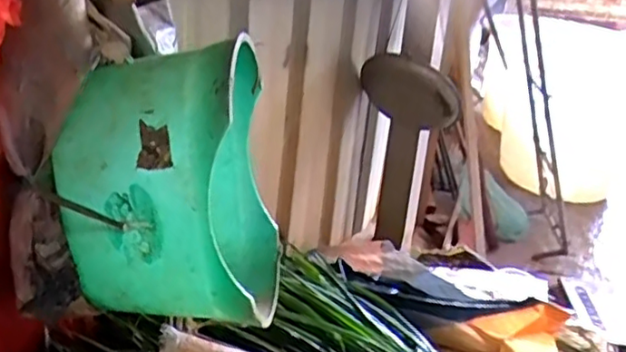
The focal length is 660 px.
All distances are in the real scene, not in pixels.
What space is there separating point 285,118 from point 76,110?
0.68 metres

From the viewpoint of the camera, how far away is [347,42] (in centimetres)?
145.7

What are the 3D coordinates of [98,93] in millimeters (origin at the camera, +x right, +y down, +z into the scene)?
(-209, -80, 639)

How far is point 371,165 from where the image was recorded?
1.75 m

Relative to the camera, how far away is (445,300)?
106.7 centimetres

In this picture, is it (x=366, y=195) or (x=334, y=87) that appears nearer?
(x=334, y=87)

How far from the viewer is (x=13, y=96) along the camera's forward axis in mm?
616

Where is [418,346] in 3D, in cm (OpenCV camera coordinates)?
(14.1, 22.7, 87.8)

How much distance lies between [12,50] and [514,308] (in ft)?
2.58

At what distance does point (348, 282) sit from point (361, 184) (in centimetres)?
64.4

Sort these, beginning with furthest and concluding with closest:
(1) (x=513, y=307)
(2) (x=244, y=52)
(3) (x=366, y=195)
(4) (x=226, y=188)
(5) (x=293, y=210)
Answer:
(3) (x=366, y=195), (5) (x=293, y=210), (1) (x=513, y=307), (4) (x=226, y=188), (2) (x=244, y=52)

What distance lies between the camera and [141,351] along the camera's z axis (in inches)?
30.83

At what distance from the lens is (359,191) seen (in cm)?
174.2

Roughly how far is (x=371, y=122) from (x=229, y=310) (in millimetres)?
1034

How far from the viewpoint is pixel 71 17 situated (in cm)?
61.1

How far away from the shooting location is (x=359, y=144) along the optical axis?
1.66 metres

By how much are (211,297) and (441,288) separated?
20.78 inches

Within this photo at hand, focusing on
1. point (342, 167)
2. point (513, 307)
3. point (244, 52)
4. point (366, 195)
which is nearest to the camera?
point (244, 52)

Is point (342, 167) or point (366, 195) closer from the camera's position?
point (342, 167)

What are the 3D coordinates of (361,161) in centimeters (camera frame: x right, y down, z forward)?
(12.6, -3.9, 170.0)

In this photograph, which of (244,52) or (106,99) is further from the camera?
(244,52)

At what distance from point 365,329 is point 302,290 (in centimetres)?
10.0

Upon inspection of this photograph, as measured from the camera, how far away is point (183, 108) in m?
0.62
